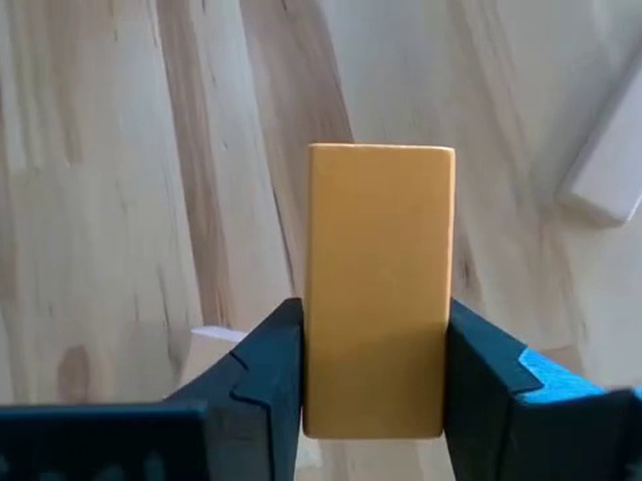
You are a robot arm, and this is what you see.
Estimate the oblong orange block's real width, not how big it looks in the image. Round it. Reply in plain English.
The width of the oblong orange block is 3 cm.
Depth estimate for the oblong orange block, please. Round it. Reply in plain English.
From the viewpoint of this photo, the oblong orange block is 9 cm away.
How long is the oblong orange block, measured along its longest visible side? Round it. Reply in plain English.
The actual length of the oblong orange block is close to 6 cm.
